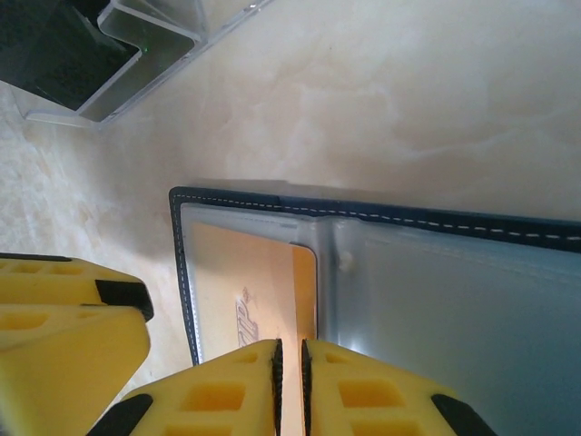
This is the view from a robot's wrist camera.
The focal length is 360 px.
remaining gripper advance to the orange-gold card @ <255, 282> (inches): 1
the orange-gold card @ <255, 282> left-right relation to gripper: left
